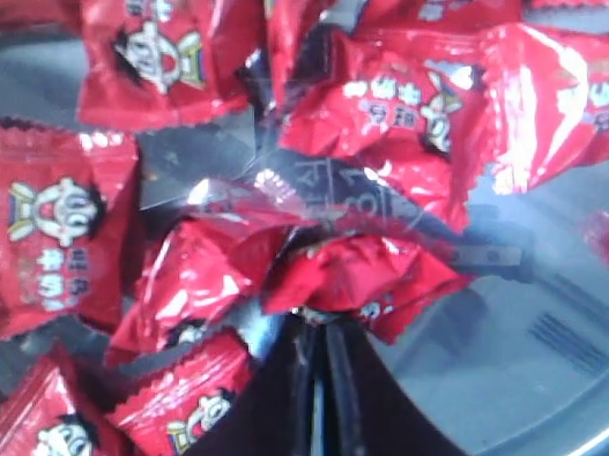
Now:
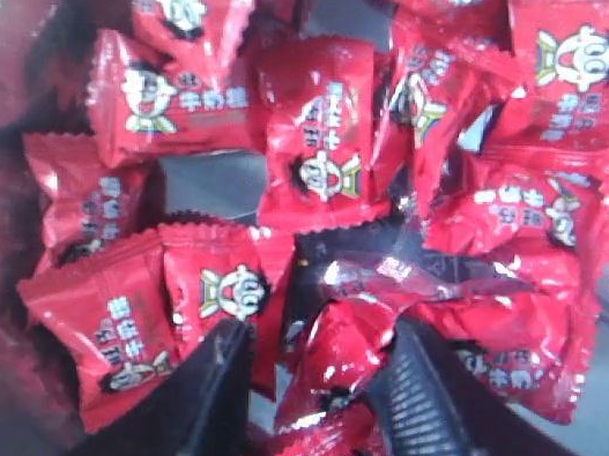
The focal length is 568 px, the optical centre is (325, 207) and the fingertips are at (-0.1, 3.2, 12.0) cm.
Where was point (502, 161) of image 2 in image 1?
[379, 47]
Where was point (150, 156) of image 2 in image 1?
out of view
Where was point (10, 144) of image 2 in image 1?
out of view
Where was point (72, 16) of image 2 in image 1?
out of view
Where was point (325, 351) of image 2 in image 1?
[175, 277]
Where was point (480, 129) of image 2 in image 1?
[354, 9]
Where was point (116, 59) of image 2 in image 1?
out of view
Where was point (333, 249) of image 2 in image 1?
[187, 160]
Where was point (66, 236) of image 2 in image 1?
out of view
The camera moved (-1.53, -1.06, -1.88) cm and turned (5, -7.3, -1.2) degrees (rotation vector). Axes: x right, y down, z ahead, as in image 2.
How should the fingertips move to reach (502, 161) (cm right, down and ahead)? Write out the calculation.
Match in image 1: (379, 47)
Lens distortion: small
Without the rotation = (379, 47) rotated by (-5, 7.3, 1.2) degrees = (454, 99)
Disparity in y = 99 − 161 = -62 px
Pixels from centre = 99 − 207 = -108 px
Depth = (focal length × move down − pixels from centre × move ahead) ÷ disparity = (568 × (-1.06) − (-108) × (-1.88)) ÷ (-62) = (-602.08 − 203.04) ÷ (-62) = -805.12 ÷ (-62) = 13.0 cm
Right of the camera = (x − centre x) × depth ÷ focal length = (502 − 325) × 13.0 ÷ 568 = 4.1 cm
Down from the camera = (y − centre y) × depth ÷ focal length = (161 − 207) × 13.0 ÷ 568 = -1.1 cm
Offset = (right, down, depth) − fingertips = (4.1, -1.1, 13.0) − (-0.1, 3.2, 12.0) = (4.2, -4.3, 1.0) cm
Between the fingers? no
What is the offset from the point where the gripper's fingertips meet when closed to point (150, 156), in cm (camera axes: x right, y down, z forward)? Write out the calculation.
Match in image 1: out of view, so can't triangulate
Estimated depth ≈ 12.5 cm
Right of the camera = (x − centre x) × depth ÷ focal length = (150 − 325) × 12.5 ÷ 568 = -3.9 cm
Down from the camera = (y − centre y) × depth ÷ focal length = (156 − 207) × 12.5 ÷ 568 = -1.1 cm
Offset = (right, down, depth) − fingertips = (-3.9, -1.1, 12.5) − (-0.1, 3.2, 12.0) = (-3.8, -4.3, 0.5) cm
Between the fingers? no
